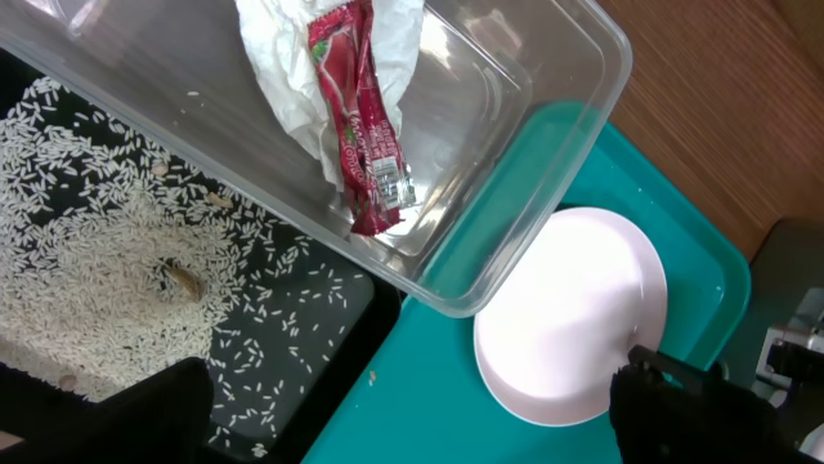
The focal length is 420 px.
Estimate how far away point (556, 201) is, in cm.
23.0
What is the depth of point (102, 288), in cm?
26.2
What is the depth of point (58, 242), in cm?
25.2
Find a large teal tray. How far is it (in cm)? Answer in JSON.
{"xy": [428, 418], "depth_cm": 34.0}
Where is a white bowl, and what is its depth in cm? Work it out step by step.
Position in the image: (576, 308)
Endpoints: (508, 410), (641, 233)
Size in pixels = √((641 - 508)² + (410 - 233)²) = 221 px
Real size ≈ 19.2 cm
Distance = focal length · real size / size in pixels = 420 · 19.2 / 221 = 36.5 cm
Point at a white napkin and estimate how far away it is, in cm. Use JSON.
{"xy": [276, 19], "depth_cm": 23.8}
